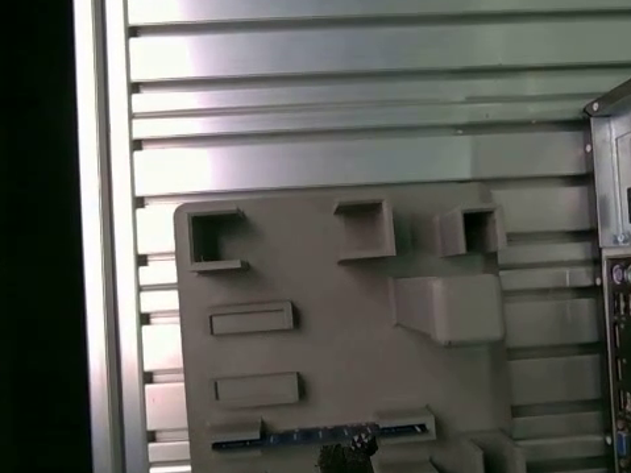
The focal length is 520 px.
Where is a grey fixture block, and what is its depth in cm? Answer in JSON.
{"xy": [457, 308], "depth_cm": 21.4}
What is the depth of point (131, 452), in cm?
35.0
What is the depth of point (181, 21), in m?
0.362
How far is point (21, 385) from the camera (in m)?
1.130
